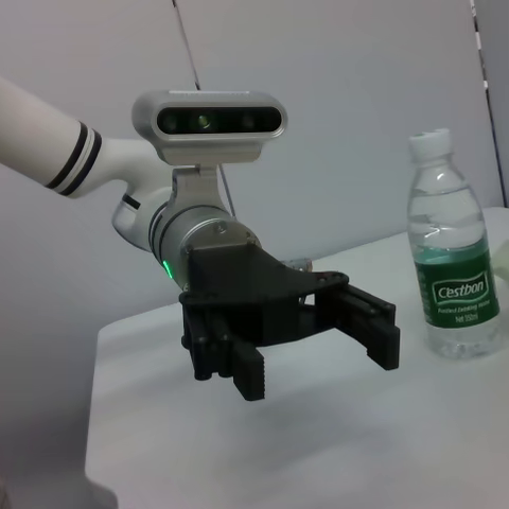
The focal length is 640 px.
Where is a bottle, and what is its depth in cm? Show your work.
Position in the image: (452, 266)
Endpoints: (430, 132), (468, 356)
Apparent size = √((468 - 430)² + (356 - 132)²) = 227 px
Physical size ≈ 17.6 cm
Distance from the camera = focal length · physical size / apparent size = 640 · 17.6 / 227 = 49.6 cm
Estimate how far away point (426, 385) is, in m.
0.49
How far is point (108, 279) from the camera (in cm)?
87.3
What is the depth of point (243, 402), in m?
0.53
